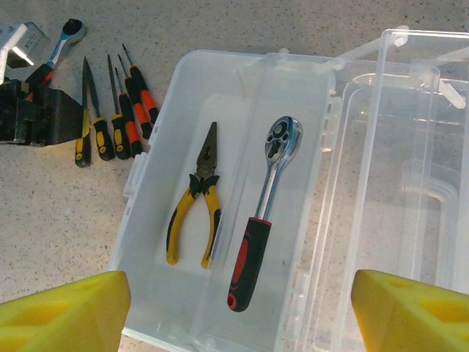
(1) How far do I need to slide sideways to line up with the yellow-handled pliers near column 202, row 181?
Solution: 0.038m left
(2) In tool terms, how much left/right and up/down until the tool tip points at the ratchet wrench near column 283, row 137?
Solution: 0.035m right / 0.003m up
(3) From the camera, how far is the ratchet wrench near column 283, row 137?
Solution: 0.222m
(4) With 0.12m more along my pointing direction, would I still be short of the yellow-handled pliers near column 202, row 181? (Y/N)
Solution: Y
